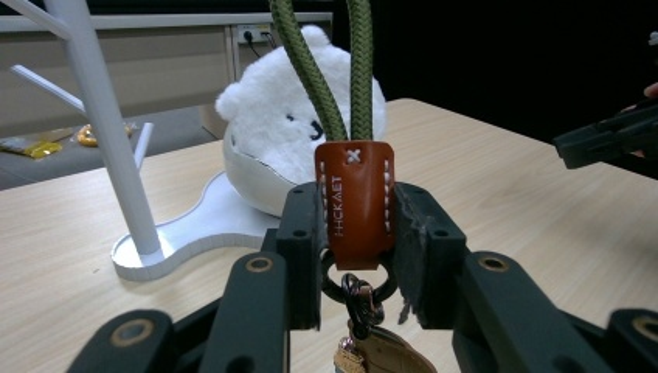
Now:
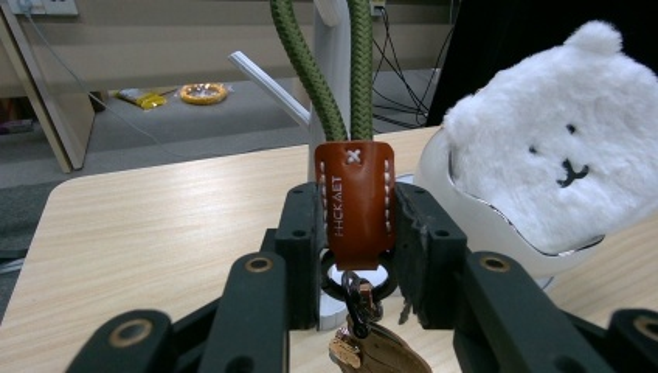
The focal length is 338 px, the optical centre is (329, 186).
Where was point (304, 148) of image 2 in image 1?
[164, 155]
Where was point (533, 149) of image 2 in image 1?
[289, 116]
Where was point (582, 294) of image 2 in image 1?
hidden
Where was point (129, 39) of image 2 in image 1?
out of view
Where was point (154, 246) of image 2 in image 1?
[0, 249]
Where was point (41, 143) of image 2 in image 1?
out of view
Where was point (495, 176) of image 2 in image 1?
[262, 138]
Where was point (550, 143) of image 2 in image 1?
[300, 110]
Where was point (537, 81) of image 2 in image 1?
[277, 68]
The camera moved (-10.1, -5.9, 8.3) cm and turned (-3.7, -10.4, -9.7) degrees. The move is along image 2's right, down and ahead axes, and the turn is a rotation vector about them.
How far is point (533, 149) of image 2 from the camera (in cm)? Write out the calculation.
Same point in image 1: (289, 116)
Lens distortion: small
Without the rotation = (289, 116) rotated by (3.7, 10.4, 9.7) degrees = (365, 92)
Parallax in x = 365 - 533 = -168 px
Pixels from centre = 365 - 329 = 36 px
Depth = (focal length * move right - pixels from centre * move ahead) / parallax = (338 * (-10.1) - 36 * 8.3) / (-168) = (-3413.8 - 298.8) / (-168) = -3712.6 / (-168) = 22.1 cm
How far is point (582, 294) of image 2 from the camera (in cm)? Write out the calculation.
Same point in image 1: hidden, so can't triangulate
Depth by eye ~ 26.9 cm
